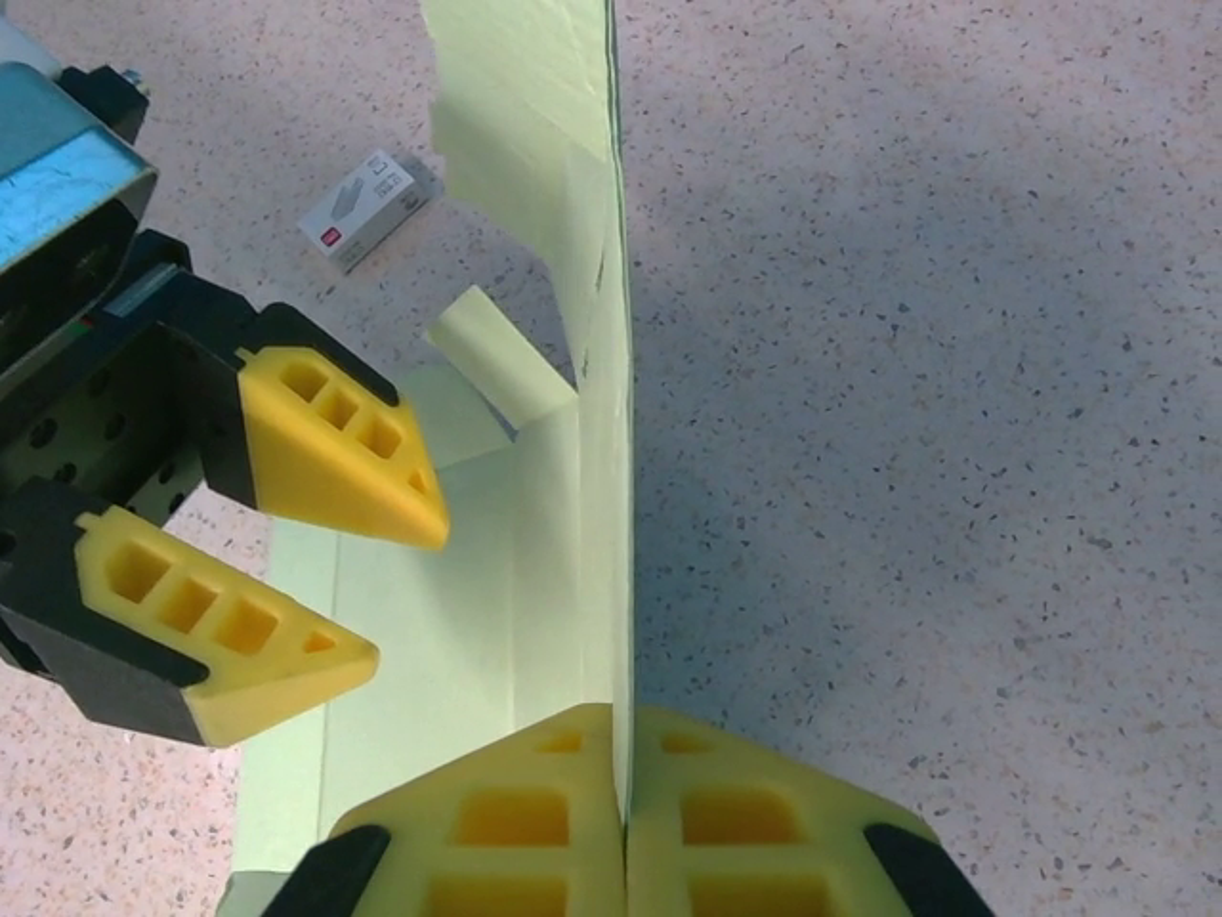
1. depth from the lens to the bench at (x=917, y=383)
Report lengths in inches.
11.0 inches
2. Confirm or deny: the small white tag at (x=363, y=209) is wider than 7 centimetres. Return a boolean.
false
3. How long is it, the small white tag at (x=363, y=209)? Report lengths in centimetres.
5.4 centimetres
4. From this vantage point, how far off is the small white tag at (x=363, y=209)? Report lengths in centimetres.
34.5 centimetres
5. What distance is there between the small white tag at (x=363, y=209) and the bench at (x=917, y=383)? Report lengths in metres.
0.254 metres
